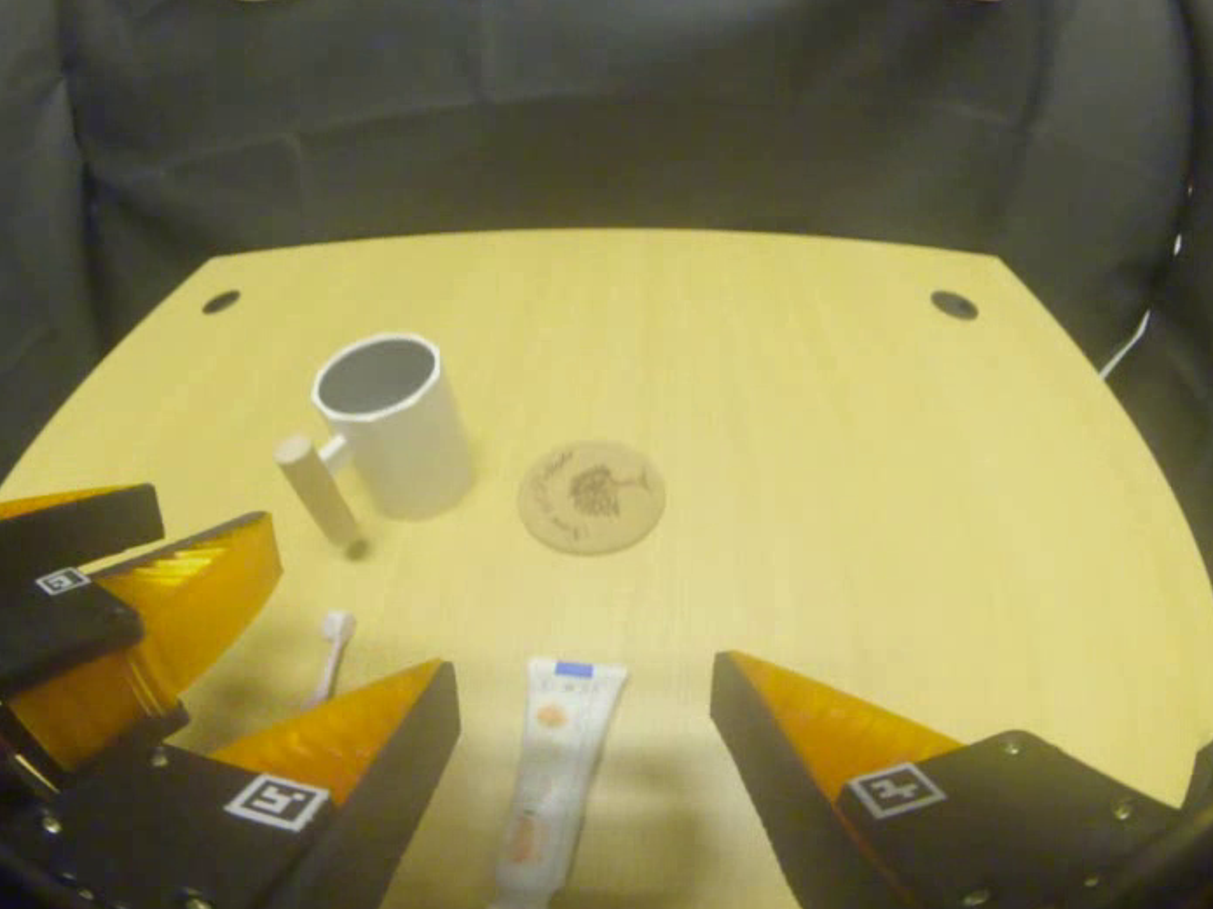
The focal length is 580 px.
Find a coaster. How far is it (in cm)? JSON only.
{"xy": [590, 491], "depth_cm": 35.2}
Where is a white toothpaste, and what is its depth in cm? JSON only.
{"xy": [568, 688], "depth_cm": 25.4}
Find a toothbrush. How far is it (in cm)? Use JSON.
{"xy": [335, 618], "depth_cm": 28.9}
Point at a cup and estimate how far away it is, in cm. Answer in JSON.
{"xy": [381, 391], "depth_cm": 33.2}
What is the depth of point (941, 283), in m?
0.50
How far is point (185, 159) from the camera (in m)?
0.63
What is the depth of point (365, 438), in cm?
28.2
